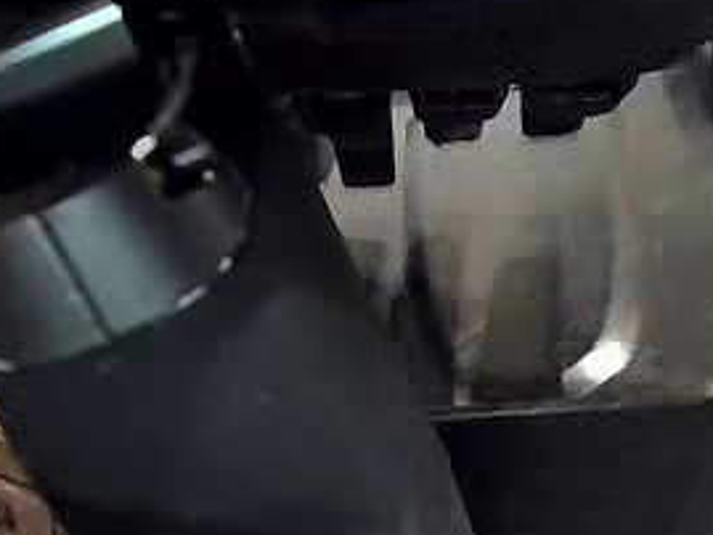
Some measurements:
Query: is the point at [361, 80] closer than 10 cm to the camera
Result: yes
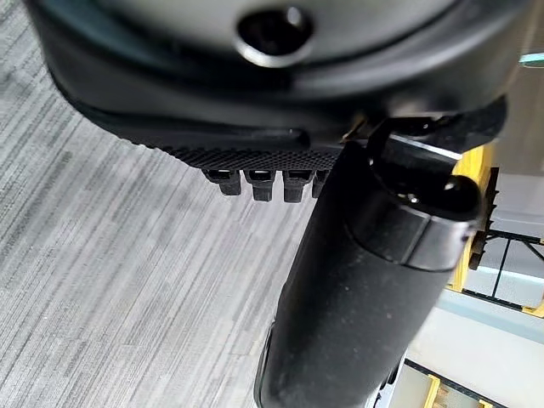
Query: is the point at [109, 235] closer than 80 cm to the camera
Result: yes
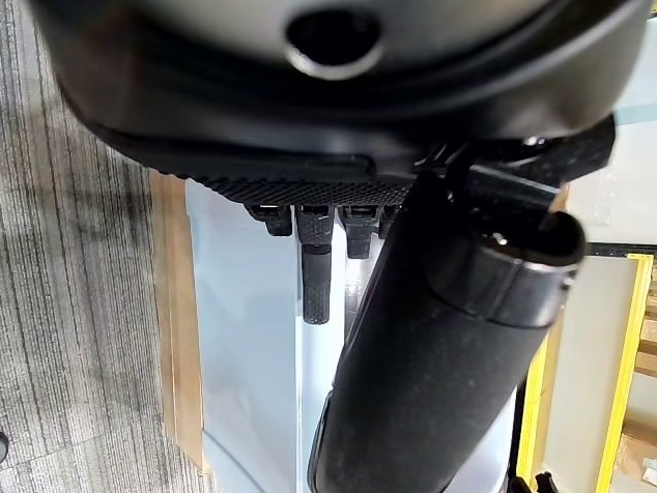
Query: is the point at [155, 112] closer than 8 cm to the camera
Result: yes
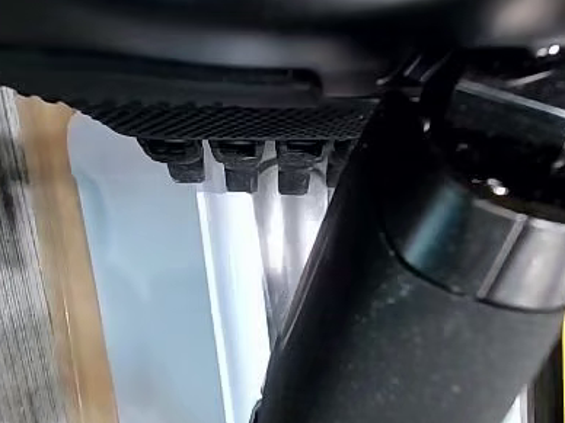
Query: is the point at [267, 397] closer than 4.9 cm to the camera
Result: no
